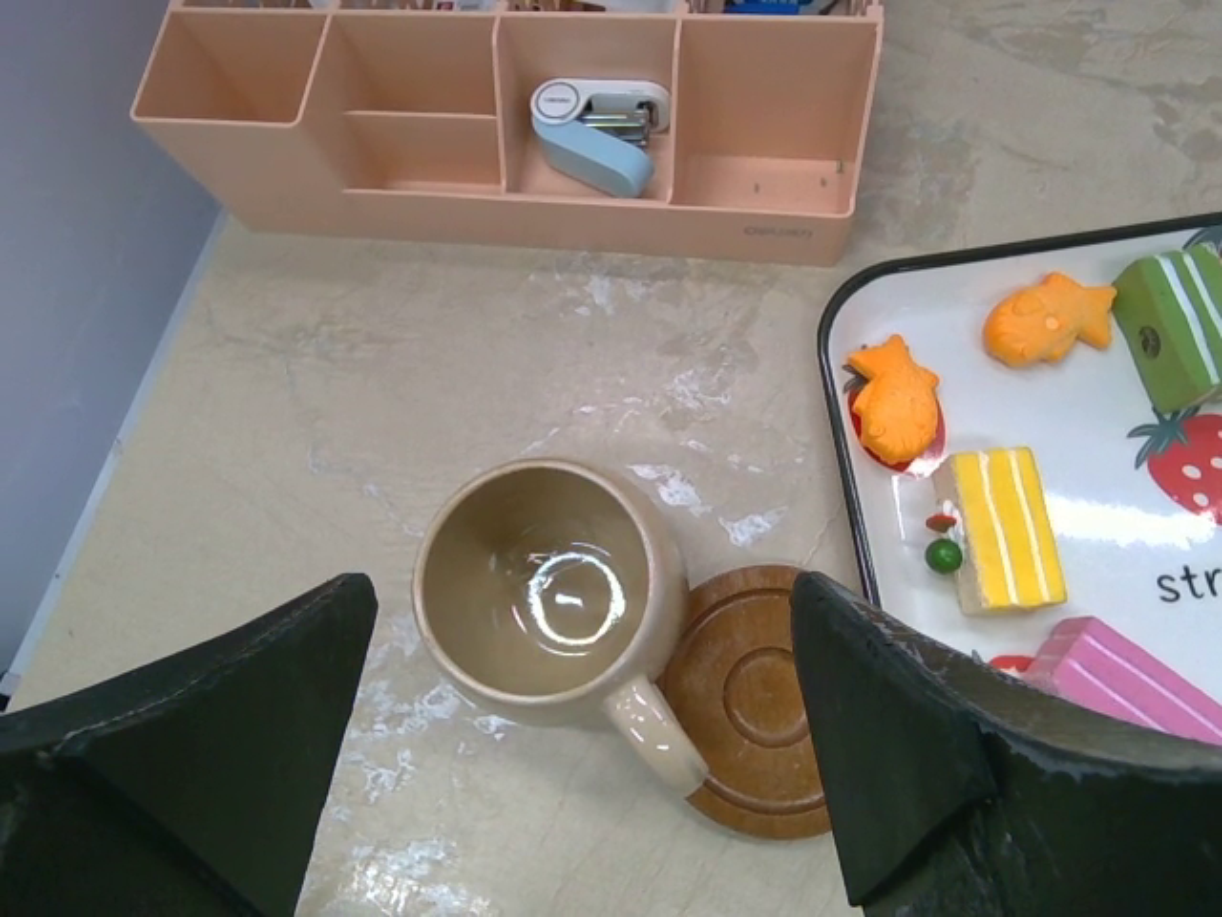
**Question:** Packing a shelf left to right in the order shown in the photo, does the tan mug go in before or after the green block at (1169, 325)?
**Answer:** Before.

**Question:** If the wrist rolled 180 degrees so the camera is upside down, would the tan mug show up to the left or right of the yellow slice at (1001, 526)?
**Answer:** Right.

**Question:** If the image is revealed gradually from the bottom up, which of the green block at (1169, 325) or the pink slice at (1129, 679) appears first?
**Answer:** The pink slice.

